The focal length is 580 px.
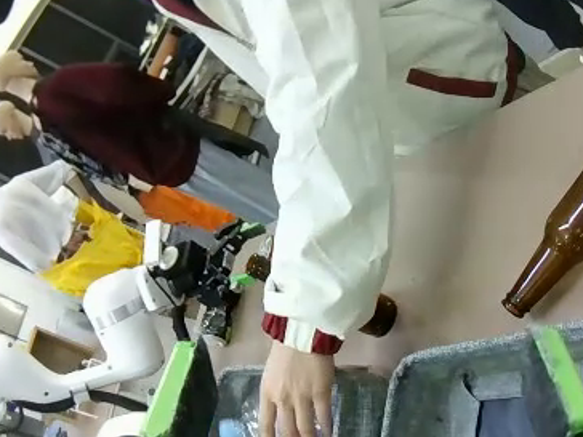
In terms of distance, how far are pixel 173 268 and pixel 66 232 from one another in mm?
1660

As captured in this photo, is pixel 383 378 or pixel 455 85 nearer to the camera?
pixel 383 378

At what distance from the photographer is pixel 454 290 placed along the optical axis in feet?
2.06

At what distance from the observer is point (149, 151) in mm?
2080

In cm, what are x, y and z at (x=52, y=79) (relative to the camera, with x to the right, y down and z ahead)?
(-82.5, -46.4, 184.0)

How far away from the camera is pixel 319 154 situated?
0.55 metres

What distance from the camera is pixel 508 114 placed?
66.4cm

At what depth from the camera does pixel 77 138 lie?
76.47 inches

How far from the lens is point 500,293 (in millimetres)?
565

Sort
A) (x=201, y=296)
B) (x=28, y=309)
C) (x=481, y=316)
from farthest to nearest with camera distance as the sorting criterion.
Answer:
(x=28, y=309), (x=201, y=296), (x=481, y=316)

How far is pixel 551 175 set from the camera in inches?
22.22

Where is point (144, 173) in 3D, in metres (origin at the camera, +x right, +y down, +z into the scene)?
(-0.553, -0.165, 2.140)

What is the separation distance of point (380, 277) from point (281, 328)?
0.12 meters

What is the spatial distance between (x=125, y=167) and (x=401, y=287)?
1.60 m

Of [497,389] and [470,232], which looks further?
[470,232]

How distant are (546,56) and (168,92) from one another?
1389 millimetres

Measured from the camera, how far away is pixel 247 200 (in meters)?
2.41

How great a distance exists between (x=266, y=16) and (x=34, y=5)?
5.16 metres

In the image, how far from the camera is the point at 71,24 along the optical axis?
16.352 feet

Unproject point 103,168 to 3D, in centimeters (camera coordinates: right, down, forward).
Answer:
(-73.5, -18.8, 218.5)

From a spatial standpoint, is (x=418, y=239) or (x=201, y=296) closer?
(x=418, y=239)

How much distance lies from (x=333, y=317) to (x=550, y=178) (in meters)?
0.27

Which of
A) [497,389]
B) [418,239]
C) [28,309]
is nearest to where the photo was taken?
[497,389]
